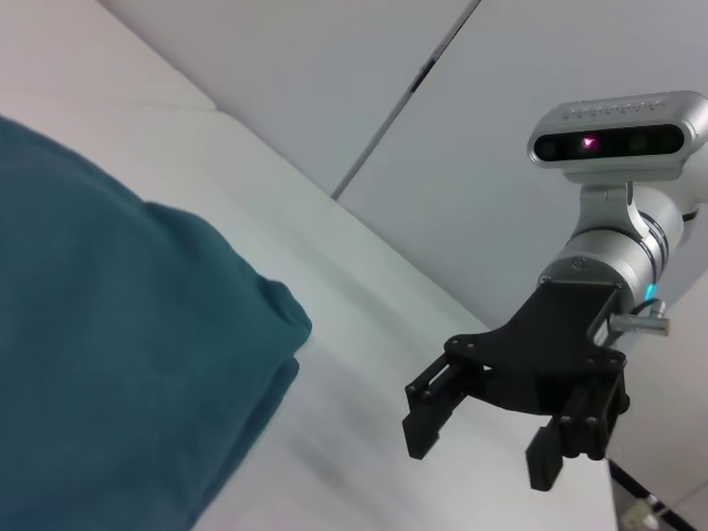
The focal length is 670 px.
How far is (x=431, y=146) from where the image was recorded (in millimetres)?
787

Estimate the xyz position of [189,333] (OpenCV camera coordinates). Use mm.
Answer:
(-94, 38, 403)

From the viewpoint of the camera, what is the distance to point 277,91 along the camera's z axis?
833 millimetres

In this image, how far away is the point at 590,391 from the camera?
1.010ft

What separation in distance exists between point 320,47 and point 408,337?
15.09 inches

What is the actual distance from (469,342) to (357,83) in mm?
507

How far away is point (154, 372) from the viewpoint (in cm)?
35.5

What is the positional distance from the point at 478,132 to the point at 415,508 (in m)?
0.480

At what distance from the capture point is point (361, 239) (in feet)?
2.547

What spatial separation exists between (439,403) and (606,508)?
12.99 inches

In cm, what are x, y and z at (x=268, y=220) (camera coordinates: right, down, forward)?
(-7.5, -4.7, 64.2)

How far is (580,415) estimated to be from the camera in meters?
0.293

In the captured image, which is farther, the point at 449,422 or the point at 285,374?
the point at 449,422

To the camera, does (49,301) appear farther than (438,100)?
No

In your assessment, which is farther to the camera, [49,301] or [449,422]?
[449,422]

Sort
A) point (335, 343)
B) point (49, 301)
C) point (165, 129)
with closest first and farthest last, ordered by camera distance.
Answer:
point (49, 301) → point (335, 343) → point (165, 129)

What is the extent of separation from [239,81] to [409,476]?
22.94 inches

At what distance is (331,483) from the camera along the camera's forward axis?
374 millimetres

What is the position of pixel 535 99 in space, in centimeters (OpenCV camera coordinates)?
(20.6, -18.7, 73.9)

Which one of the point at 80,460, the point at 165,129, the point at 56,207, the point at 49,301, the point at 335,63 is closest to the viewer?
the point at 80,460

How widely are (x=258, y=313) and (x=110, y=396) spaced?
156 mm

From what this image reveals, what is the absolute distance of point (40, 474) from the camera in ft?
0.868

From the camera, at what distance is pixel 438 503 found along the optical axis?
1.396ft
